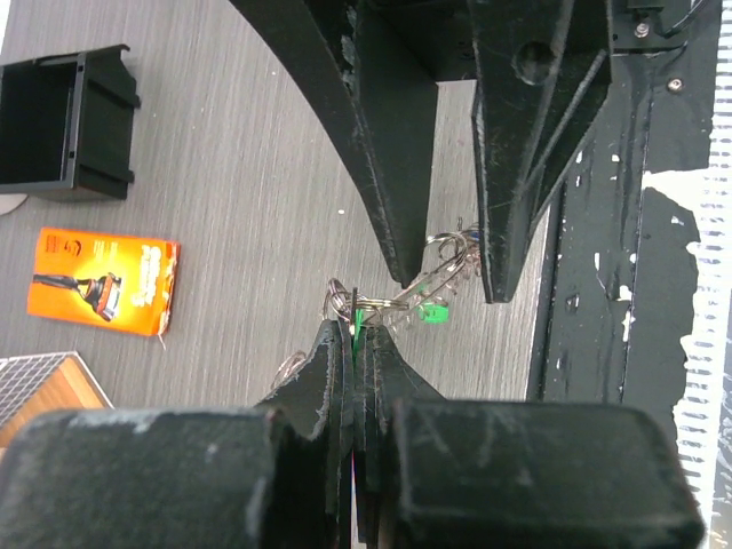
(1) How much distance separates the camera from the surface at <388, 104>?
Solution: About 14.1 cm from the camera.
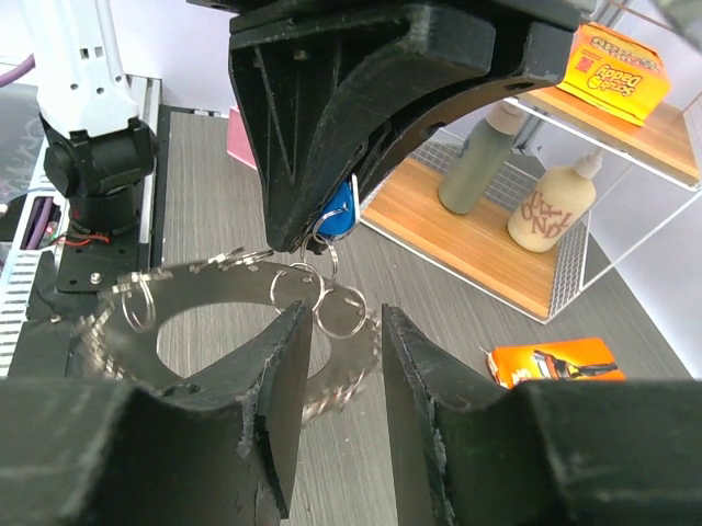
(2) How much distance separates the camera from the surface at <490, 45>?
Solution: About 9.1 cm from the camera.
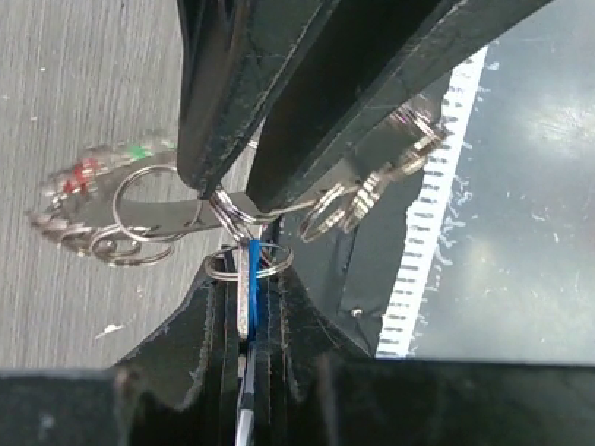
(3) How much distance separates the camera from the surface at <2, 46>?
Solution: About 36.8 cm from the camera.
